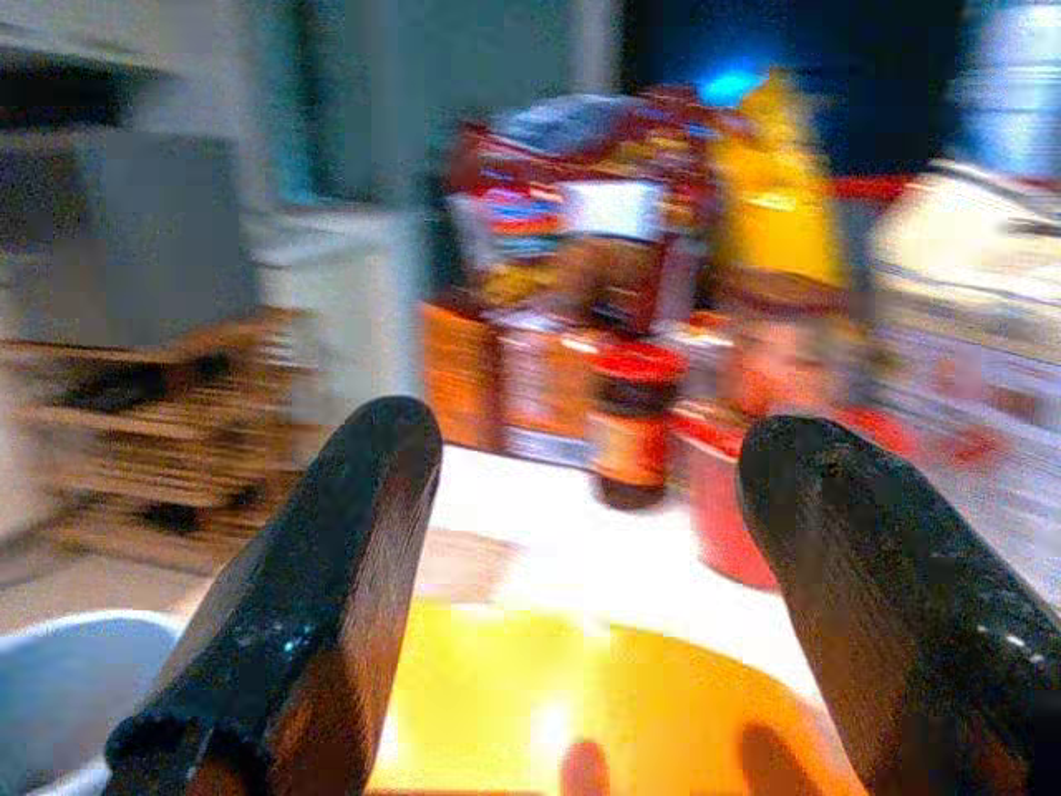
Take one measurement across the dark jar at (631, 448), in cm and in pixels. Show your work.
Real size ≈ 11.0 cm
Opposite edges: (624, 509), (643, 344)
Size in the image = √((643 − 624)² + (509 − 344)²) = 166 px
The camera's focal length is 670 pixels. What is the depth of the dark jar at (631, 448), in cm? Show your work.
Depth = focal length × real size ÷ size in the image = 670 × 11.0 ÷ 166 = 44.4 cm
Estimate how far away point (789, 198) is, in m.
0.413
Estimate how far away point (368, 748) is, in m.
0.071
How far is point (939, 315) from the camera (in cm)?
35.3
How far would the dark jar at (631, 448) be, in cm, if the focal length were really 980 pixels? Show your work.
Depth = focal length × real size ÷ size in the image = 980 × 11.0 ÷ 166 = 64.9 cm
